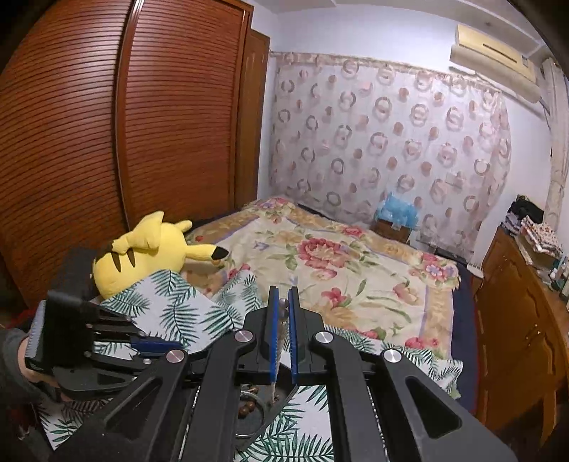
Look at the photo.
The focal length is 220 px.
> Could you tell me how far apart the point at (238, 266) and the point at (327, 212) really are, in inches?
They're about 55.9 inches apart.
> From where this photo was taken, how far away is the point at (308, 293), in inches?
The depth is 33.1 inches.
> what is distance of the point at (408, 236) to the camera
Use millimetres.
The point at (408, 236) sits about 1589 millimetres away.
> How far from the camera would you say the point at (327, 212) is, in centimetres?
I'd estimate 215.3 centimetres.
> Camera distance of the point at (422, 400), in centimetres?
Somewhere near 4.5 centimetres.
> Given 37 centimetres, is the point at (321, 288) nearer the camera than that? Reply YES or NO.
NO
